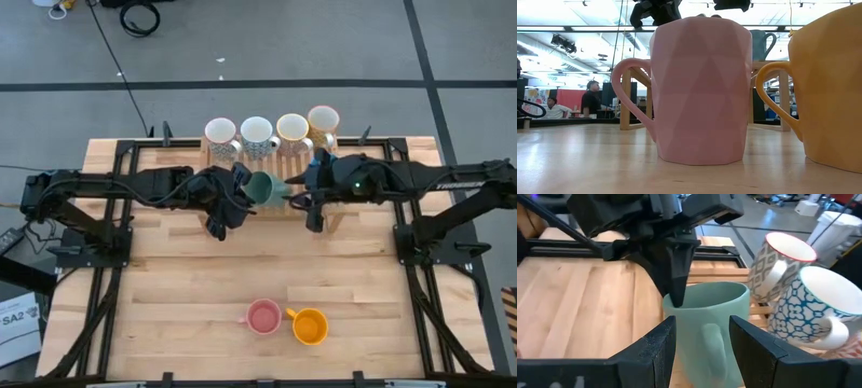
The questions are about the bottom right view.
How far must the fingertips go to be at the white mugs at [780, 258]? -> about 20.6cm
